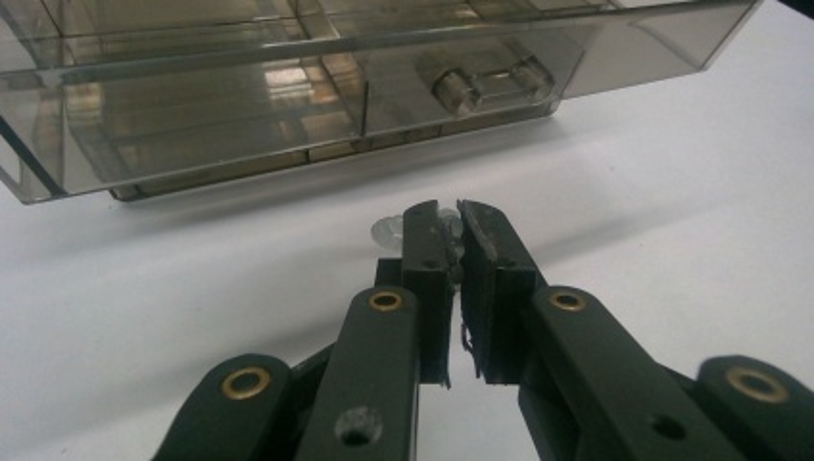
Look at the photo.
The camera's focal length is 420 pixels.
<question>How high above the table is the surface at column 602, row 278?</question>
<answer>It's 0.000 metres up.</answer>
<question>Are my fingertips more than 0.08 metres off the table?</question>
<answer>nope</answer>
